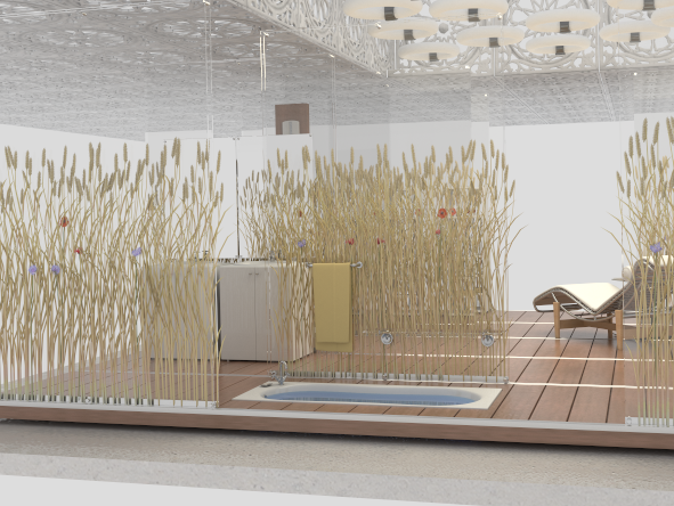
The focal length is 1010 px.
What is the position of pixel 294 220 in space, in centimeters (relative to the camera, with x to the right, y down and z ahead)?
(-31, -24, 754)

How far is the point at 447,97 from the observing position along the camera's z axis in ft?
23.5

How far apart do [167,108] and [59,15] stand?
1.00m

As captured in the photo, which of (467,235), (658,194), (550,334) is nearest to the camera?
(658,194)

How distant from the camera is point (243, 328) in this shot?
27.7ft

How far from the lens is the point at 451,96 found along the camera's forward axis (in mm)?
7158

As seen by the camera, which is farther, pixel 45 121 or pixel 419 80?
pixel 419 80

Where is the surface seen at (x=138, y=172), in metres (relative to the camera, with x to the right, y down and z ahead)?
(-1.28, -0.52, 6.50)

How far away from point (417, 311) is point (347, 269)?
59cm

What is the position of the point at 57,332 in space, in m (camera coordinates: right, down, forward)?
(-1.85, 0.52, 6.73)

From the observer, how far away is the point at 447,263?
23.7ft

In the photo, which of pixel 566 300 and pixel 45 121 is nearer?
pixel 45 121

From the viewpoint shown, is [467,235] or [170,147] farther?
[467,235]

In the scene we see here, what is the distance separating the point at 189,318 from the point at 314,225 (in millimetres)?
1441

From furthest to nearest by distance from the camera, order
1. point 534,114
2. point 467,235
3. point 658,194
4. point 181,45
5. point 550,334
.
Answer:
point 534,114, point 550,334, point 467,235, point 181,45, point 658,194

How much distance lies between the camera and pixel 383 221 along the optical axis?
7.34 metres

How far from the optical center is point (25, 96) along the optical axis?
22.0 ft

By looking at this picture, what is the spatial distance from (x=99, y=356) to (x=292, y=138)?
7.02 ft

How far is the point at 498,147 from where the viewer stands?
7078 millimetres

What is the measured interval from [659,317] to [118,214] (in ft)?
11.1

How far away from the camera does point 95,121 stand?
6.57 m

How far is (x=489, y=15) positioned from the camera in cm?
705

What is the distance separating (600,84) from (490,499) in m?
8.85
